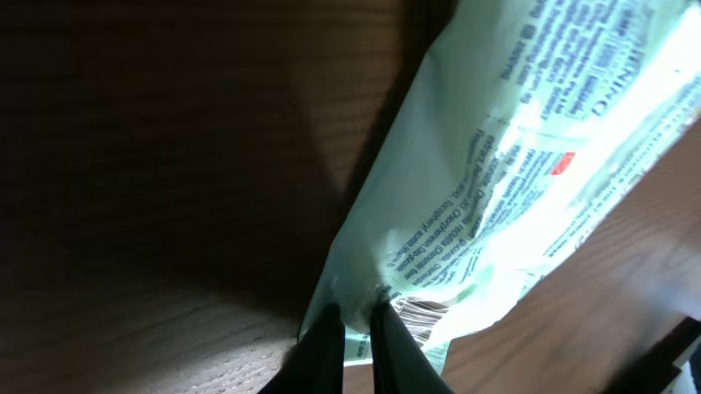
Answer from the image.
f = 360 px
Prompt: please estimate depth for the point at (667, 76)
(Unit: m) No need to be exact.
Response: 0.08 metres from the camera.

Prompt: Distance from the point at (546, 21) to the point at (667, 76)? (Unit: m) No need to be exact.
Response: They're about 0.04 metres apart.

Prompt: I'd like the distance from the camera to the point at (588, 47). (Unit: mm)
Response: Its depth is about 70 millimetres.

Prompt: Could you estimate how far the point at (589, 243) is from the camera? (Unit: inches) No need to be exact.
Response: Its depth is about 7 inches.

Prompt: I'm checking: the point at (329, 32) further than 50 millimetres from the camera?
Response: Yes

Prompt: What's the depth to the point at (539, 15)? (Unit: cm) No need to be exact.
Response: Roughly 7 centimetres.

